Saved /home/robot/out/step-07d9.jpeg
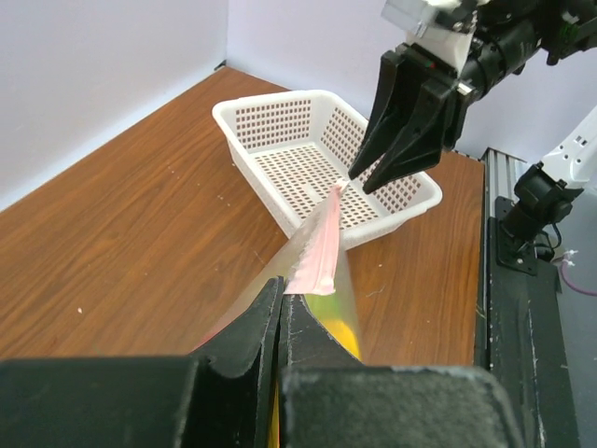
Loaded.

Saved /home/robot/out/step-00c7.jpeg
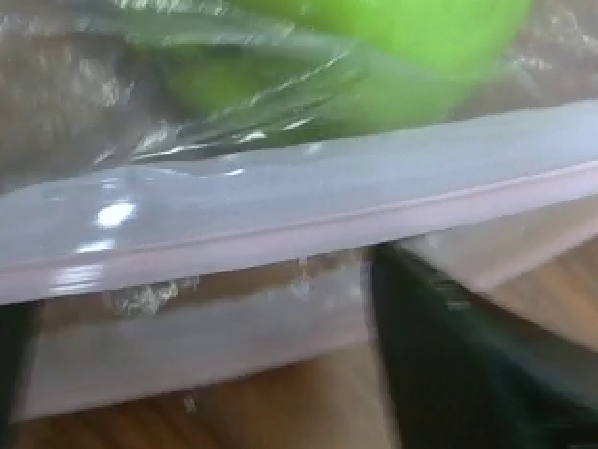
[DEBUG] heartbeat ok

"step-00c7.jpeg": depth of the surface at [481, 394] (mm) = 97
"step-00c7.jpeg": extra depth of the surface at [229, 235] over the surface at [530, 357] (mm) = 21
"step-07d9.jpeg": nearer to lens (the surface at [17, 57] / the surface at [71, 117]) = surface at [17, 57]
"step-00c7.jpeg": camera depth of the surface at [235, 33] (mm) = 131
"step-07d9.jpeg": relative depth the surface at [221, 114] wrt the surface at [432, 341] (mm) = 109
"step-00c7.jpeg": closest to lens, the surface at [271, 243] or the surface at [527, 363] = surface at [527, 363]
